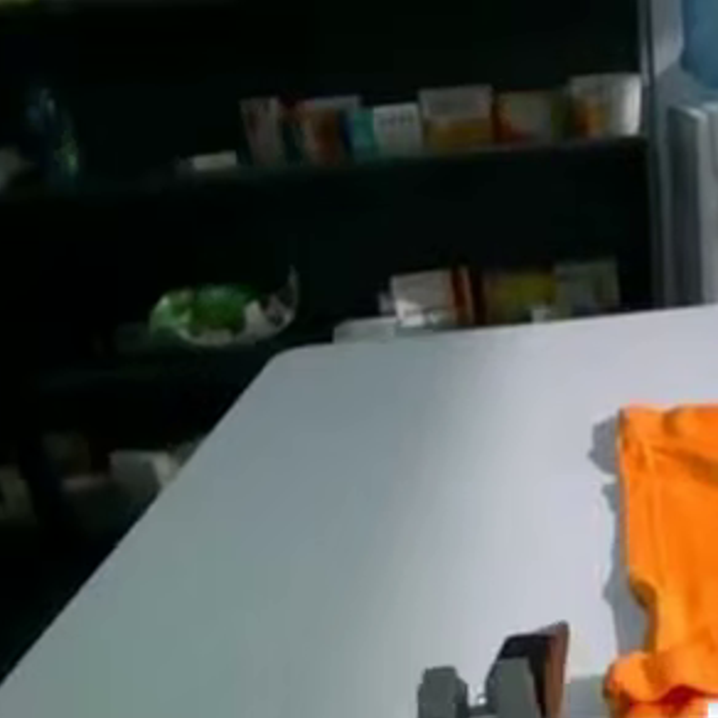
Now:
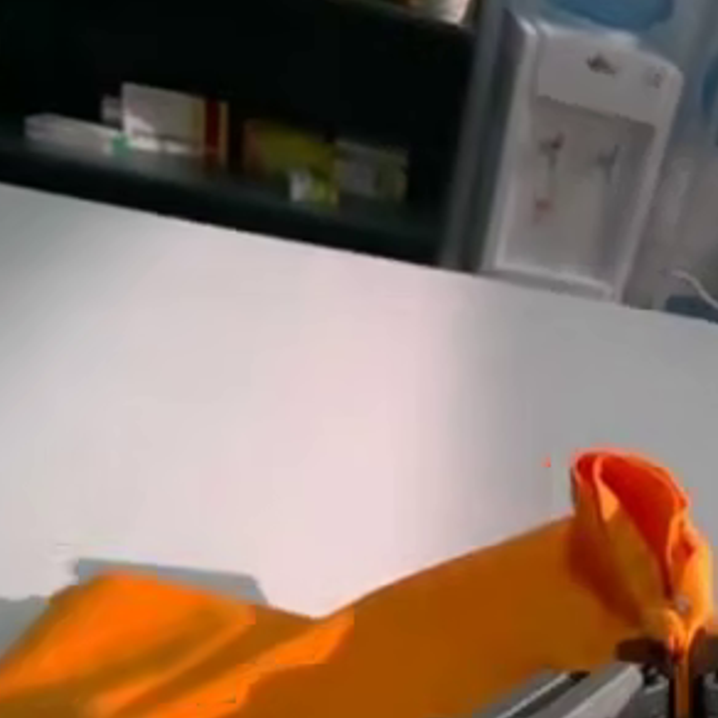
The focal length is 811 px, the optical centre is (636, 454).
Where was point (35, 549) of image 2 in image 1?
[589, 521]
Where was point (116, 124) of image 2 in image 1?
[392, 312]
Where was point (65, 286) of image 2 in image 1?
[496, 381]
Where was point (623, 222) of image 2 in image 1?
out of view
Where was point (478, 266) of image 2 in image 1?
hidden
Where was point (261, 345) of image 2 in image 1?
[643, 381]
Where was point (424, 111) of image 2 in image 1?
[619, 219]
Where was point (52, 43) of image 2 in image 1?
[335, 267]
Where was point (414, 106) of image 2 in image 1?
[610, 218]
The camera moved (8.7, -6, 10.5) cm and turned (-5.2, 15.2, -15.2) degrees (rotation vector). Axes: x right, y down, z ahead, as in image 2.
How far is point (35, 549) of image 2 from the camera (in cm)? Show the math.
In image 1: (589, 521)
Lens distortion: too large to triangulate
Estimated depth ≈ 30.0 cm
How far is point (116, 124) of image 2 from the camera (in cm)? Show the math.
In image 1: (392, 312)
Lens distortion: too large to triangulate
Estimated depth ≈ 152.2 cm
